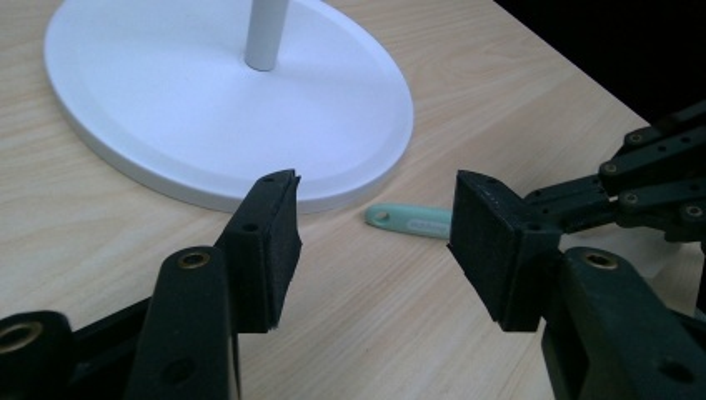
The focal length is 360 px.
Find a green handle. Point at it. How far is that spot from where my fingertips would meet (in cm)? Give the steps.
Where the fingertips would meet: at (369, 184), depth ~ 10.8 cm
Green handle: at (415, 220), depth ~ 19.2 cm
Forward = object depth - fingertip depth = 19.2 - 10.8 = 8.4 cm
Right of the fingertips ~ 2.8 cm
Down from the fingertips ~ 1.6 cm
Straight-line distance = sqrt(forward**2 + right**2 + down**2) = sqrt(8.4**2 + 2.8**2 + 1.6**2) = 9.0 cm
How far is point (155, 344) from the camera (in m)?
0.05
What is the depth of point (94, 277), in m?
0.14
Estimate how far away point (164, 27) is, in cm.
21.0
